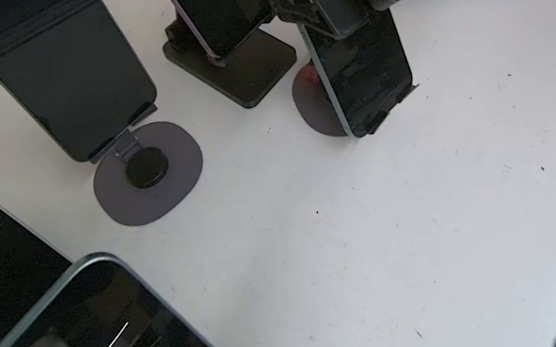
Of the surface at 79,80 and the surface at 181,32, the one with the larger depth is the surface at 181,32.
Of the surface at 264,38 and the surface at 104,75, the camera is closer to the surface at 104,75.
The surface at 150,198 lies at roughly 38.1 cm from the camera.
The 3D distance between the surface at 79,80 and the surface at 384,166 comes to 21.8 cm.
